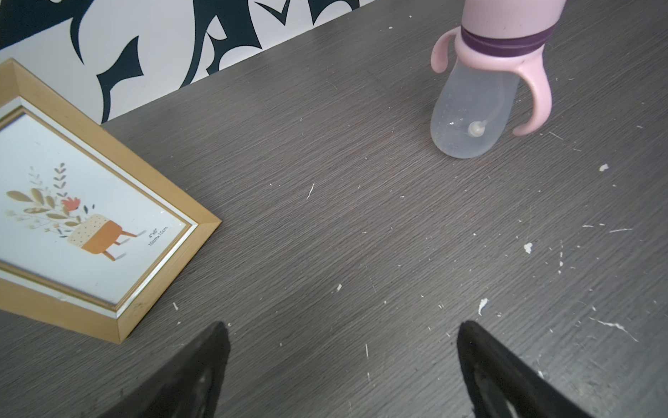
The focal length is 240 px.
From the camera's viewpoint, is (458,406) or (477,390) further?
(458,406)

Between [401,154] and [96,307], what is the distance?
0.352 metres

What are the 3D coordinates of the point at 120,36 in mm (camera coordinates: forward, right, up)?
(379, -340, 257)

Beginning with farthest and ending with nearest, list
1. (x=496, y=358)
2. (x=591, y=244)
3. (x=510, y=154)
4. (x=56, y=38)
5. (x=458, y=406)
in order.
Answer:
(x=56, y=38) → (x=510, y=154) → (x=591, y=244) → (x=458, y=406) → (x=496, y=358)

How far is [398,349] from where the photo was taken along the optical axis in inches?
8.39

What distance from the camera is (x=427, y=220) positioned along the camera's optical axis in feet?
0.861

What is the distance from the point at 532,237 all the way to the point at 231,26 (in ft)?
1.836

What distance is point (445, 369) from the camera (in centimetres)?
20.2

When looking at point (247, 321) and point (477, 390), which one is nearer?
point (477, 390)

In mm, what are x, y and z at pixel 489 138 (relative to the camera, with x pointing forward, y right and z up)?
(261, 174, 74)

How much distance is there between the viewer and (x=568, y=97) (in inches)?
12.24

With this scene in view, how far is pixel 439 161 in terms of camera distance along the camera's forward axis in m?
0.295

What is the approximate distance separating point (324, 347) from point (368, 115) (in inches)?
11.19

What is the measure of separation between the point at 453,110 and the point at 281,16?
411 millimetres

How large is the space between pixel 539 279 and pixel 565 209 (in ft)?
0.273

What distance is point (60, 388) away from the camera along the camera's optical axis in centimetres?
24.1

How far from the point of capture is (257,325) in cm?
24.0

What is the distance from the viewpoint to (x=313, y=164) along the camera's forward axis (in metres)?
0.321

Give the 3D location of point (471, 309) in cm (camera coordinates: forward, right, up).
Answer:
(21.8, 12.6, -8.5)

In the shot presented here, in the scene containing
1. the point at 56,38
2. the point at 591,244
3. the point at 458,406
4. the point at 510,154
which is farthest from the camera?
the point at 56,38

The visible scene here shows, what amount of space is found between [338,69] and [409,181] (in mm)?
247

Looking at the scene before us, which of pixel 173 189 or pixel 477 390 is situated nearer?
pixel 477 390

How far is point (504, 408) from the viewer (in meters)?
0.071
